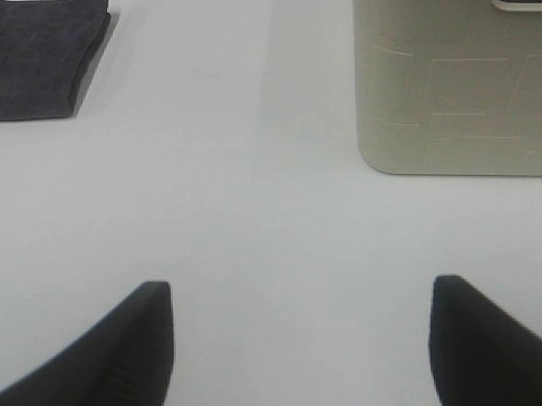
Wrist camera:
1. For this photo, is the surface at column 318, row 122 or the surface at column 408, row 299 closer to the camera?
surface at column 408, row 299
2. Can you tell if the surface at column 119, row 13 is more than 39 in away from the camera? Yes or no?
no
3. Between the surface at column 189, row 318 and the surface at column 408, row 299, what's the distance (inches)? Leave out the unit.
6
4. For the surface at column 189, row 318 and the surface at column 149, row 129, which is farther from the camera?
surface at column 149, row 129
